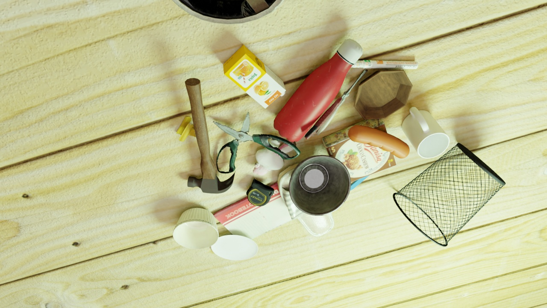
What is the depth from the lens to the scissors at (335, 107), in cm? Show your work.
Edge pixels: (367, 69), (308, 138)
Physical span parallel to the image plane ≈ 19.5 cm
Span in pixels = √((367 - 308)² + (138 - 69)²) = 91 px
Focal length ≈ 390 px
Depth = focal length × physical span / span in pixels = 390 × 19.5 / 91 = 83.6 cm
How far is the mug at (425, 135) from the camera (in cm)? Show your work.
Edge pixels: (409, 109), (443, 152)
Physical span parallel to the image plane ≈ 12.6 cm
Span in pixels = √((443 - 409)² + (152 - 109)²) = 55 px
Depth = focal length × physical span / span in pixels = 390 × 12.6 / 55 = 89.3 cm
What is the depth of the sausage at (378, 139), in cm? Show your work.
Edge pixels: (348, 129), (409, 152)
Physical span parallel to the image plane ≈ 14.5 cm
Span in pixels = √((409 - 348)² + (152 - 129)²) = 65 px
Depth = focal length × physical span / span in pixels = 390 × 14.5 / 65 = 87.0 cm
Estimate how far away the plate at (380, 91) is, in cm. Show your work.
Edge pixels: (356, 94), (409, 94)
Physical span parallel to the image plane ≈ 11.6 cm
Span in pixels = 409 - 356 = 53 px
Depth = focal length × physical span / span in pixels = 390 × 11.6 / 53 = 85.4 cm
